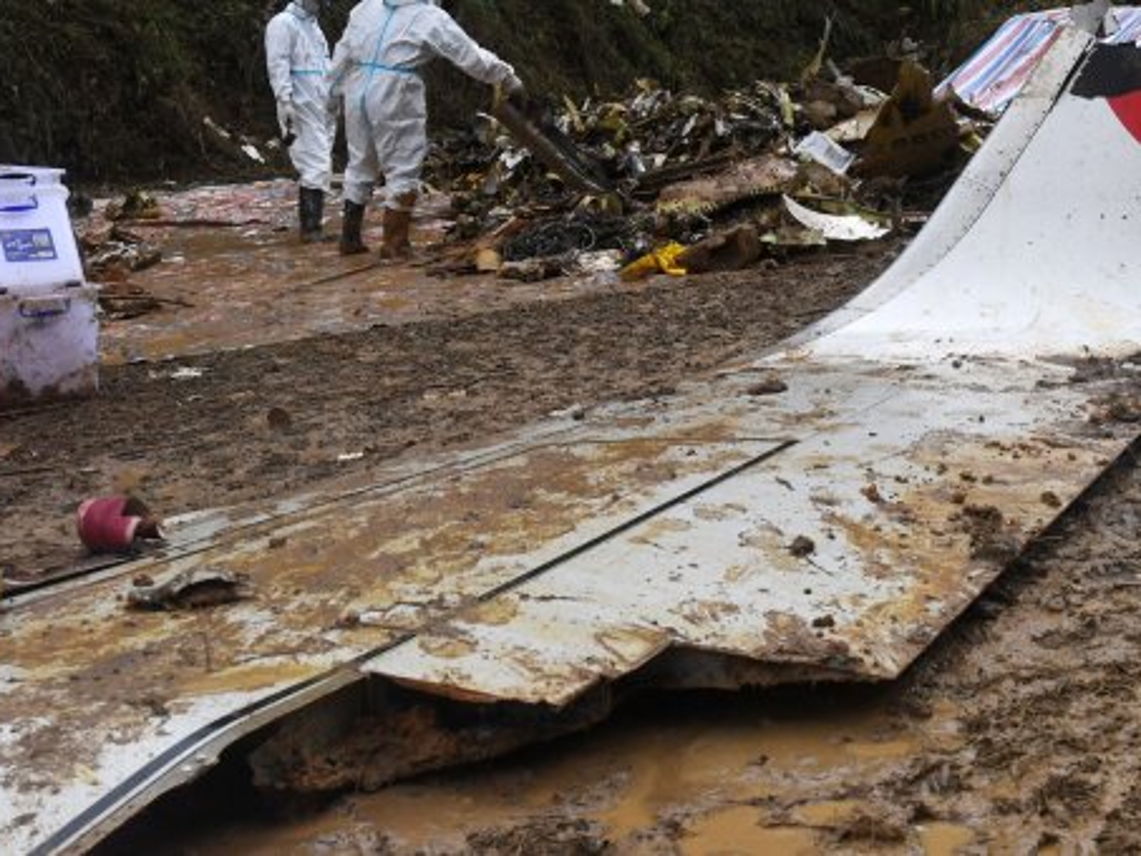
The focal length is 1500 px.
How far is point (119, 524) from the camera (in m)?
2.811
